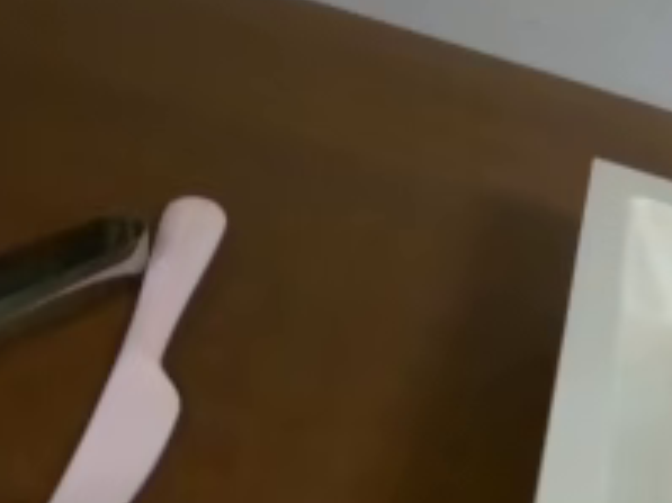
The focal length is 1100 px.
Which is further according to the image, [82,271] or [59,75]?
[59,75]

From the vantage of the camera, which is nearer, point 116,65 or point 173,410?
point 173,410

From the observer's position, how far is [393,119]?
0.535 metres

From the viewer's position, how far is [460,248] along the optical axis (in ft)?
1.479

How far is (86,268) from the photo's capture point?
39.2 cm

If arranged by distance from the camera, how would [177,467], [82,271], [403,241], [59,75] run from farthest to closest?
[59,75] > [403,241] > [82,271] > [177,467]

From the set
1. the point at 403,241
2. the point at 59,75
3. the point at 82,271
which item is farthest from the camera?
the point at 59,75

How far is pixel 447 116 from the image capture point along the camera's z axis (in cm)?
55.0

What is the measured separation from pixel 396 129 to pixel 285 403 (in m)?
0.201

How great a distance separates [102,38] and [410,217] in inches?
7.20

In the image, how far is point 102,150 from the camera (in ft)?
1.539

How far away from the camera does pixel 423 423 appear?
1.185 ft

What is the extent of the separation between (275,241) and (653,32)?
278 mm

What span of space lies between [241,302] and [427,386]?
72 mm

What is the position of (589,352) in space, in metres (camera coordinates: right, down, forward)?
(0.075, 0.031, 0.323)

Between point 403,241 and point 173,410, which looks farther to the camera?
point 403,241

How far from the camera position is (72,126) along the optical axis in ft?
1.578

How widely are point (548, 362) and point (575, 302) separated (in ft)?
0.190

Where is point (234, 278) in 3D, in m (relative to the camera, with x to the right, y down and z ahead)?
(-0.034, 0.010, 0.411)

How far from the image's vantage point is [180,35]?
0.571 m

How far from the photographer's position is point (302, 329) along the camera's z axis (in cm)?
39.3

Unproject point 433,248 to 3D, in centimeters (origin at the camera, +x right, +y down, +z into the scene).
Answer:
(4.0, -0.1, 44.8)

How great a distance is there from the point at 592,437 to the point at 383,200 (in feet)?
0.656
